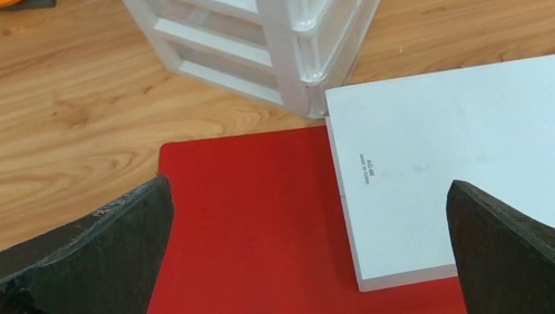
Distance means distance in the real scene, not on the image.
Calculate the distance from the spot at (187, 28) to the spot at (383, 312).
0.269 m

What is the distance between the camera and the spot at (383, 312)?
0.345 m

Is the spot at (536, 233) more than 0.07 m from where the picture was taken? Return a boolean.
true

For the log: distance between the spot at (519, 133) and the spot at (536, 233)?
0.287 m

